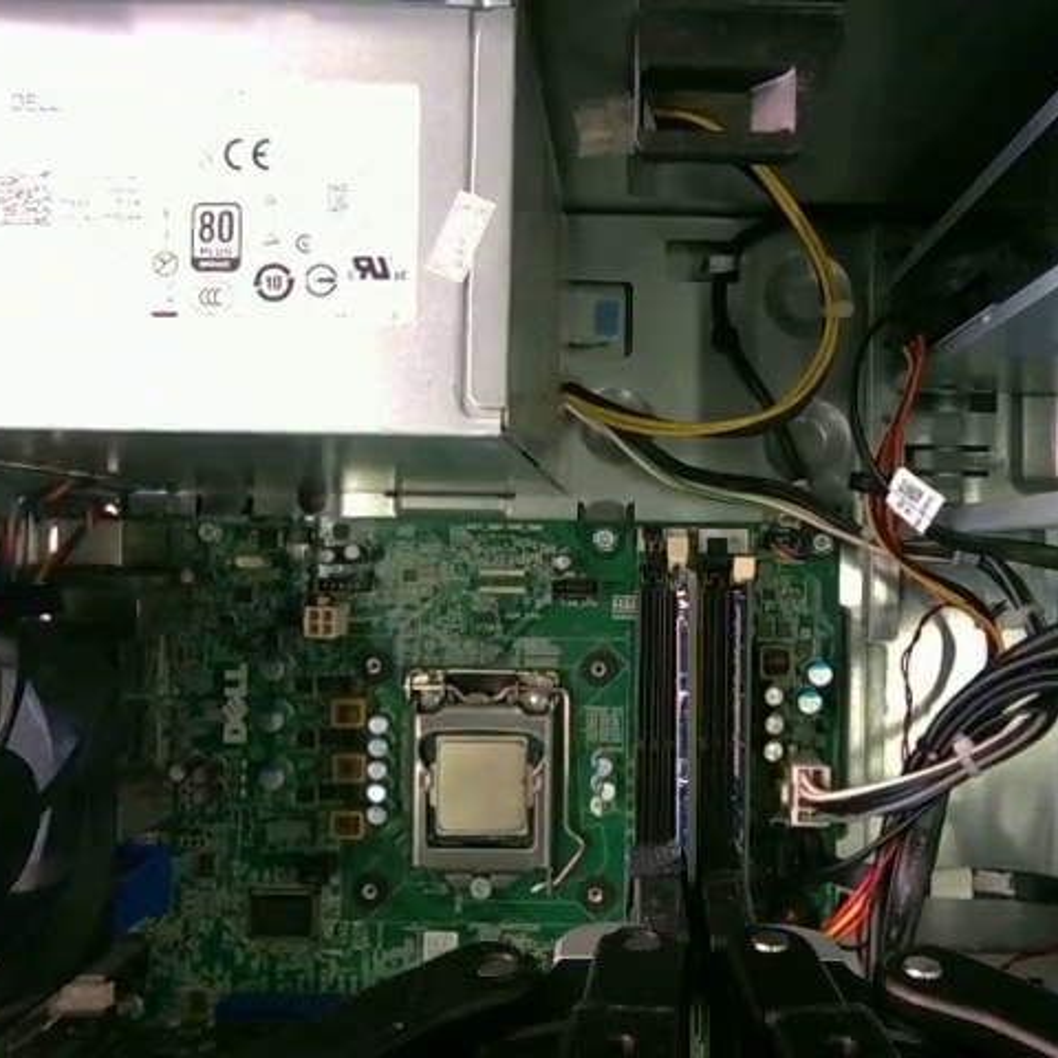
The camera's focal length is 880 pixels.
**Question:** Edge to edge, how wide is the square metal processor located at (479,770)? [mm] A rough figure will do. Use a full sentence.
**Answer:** To grasp the square metal processor located at (479,770), the gripper must open about 31 millimetres.

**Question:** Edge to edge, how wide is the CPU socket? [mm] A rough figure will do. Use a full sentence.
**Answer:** To grasp the CPU socket, the gripper must open about 44 millimetres.

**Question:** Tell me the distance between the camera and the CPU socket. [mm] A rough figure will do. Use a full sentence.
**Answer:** Looking through the camera, the CPU socket is about 285 millimetres away.

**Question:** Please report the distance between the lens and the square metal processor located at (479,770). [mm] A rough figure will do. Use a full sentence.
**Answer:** In camera coordinates, the square metal processor located at (479,770) has a depth of 284 millimetres.

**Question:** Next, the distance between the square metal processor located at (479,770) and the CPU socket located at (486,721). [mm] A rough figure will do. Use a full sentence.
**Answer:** Going straight from the square metal processor located at (479,770) to the CPU socket located at (486,721) covers 16 millimetres.

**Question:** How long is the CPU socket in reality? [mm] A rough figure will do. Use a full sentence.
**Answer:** The actual length of the CPU socket is close to 66 millimetres.

